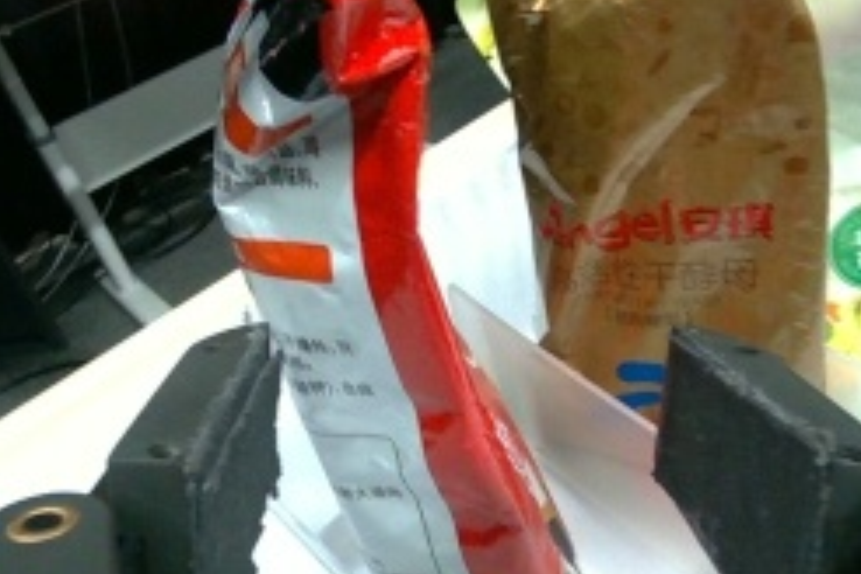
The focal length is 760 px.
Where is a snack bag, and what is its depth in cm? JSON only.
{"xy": [652, 26], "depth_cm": 16.8}
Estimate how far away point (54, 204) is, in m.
1.822
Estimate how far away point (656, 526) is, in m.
0.232
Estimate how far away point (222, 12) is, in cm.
174.0
